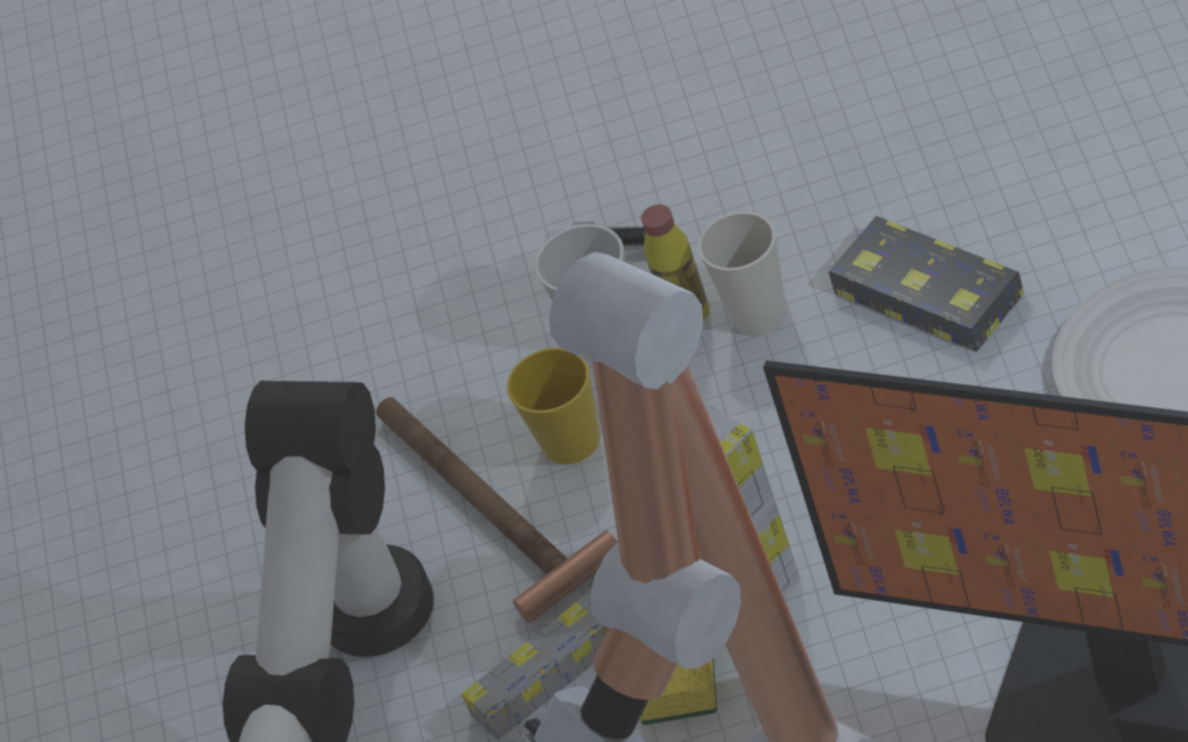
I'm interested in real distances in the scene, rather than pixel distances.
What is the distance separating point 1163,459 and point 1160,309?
0.580 metres

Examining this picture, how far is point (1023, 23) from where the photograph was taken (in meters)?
3.801

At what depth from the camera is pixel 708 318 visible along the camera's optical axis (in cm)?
363.8

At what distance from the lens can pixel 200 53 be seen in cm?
407.5

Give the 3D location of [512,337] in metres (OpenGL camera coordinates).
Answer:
(-0.080, 0.034, -3.685)

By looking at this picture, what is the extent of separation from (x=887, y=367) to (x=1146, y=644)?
0.484 meters

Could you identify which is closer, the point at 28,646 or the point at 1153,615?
the point at 1153,615

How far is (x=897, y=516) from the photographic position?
3.127 metres

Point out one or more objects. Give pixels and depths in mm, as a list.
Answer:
- cup (556, 403): 3576 mm

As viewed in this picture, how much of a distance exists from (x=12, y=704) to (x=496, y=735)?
49.4 centimetres

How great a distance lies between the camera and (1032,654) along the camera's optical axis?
3272 mm

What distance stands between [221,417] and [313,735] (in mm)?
518

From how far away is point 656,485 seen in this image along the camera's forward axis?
8.657ft

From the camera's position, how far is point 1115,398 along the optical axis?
11.306 feet

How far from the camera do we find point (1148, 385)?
344.7 cm

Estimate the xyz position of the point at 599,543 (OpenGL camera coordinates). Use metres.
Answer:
(0.005, -0.159, -3.451)

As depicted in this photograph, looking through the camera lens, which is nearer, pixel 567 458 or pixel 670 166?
pixel 567 458

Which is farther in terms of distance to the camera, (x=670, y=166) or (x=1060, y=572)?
(x=670, y=166)
